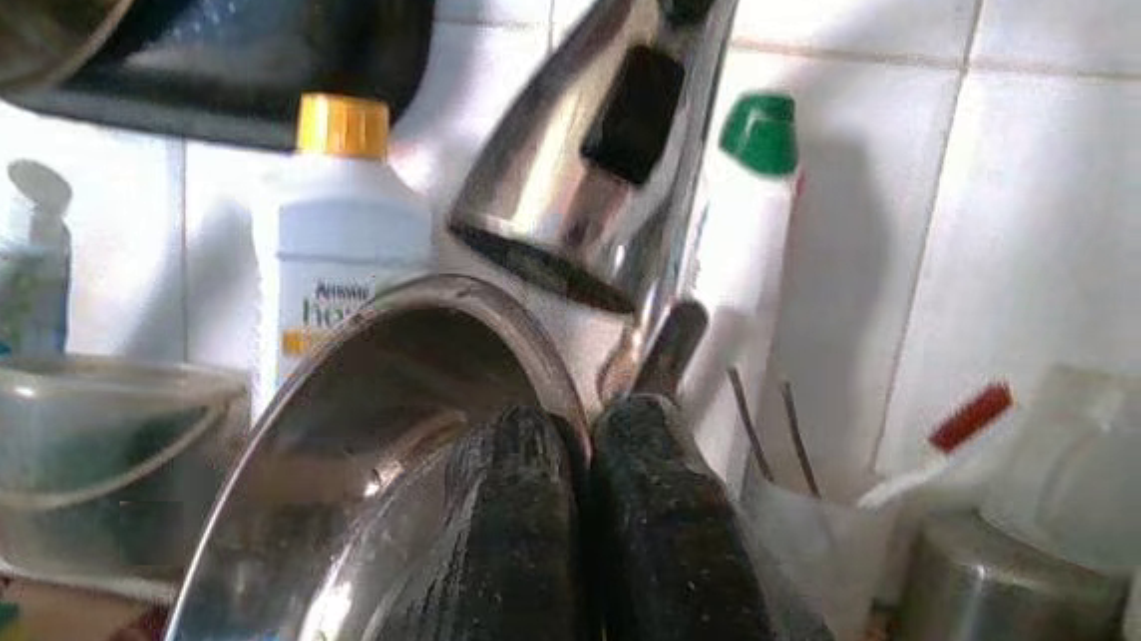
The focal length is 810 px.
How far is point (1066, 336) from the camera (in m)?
0.387
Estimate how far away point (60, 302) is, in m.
0.416
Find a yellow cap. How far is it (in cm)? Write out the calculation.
Pixel: (336, 124)
Edges: (300, 121), (387, 131)
Span in pixels = √((387 - 300)² + (131 - 121)²) = 88 px
Actual span ≈ 3.8 cm
Depth = focal length × actual span / span in pixels = 810 × 3.8 / 88 = 35.0 cm
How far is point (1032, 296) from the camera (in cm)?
38.6
